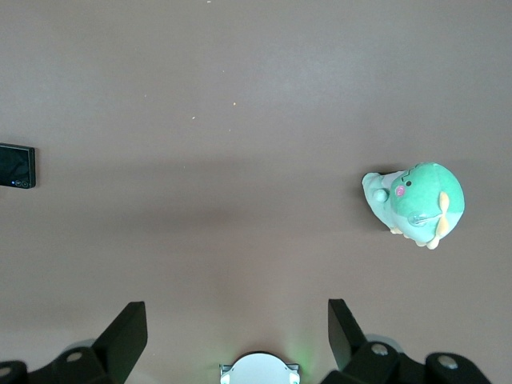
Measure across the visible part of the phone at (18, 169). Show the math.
Physical span ≈ 8.4 cm
Opposite edges: (18, 146), (18, 187)
Span in the image = 187 − 146 = 41 px
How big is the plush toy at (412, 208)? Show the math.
Physical span ≈ 14.7 cm
Opposite edges: (376, 215), (463, 199)
Span in the image = √((463 − 376)² + (215 − 199)²) = 88 px
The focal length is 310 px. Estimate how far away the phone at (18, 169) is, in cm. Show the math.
Distance = focal length × physical span ÷ span in the image = 310 × 8.4 ÷ 41 = 63.5 cm
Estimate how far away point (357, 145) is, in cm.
59.7
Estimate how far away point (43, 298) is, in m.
0.69
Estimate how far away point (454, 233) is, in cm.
63.8
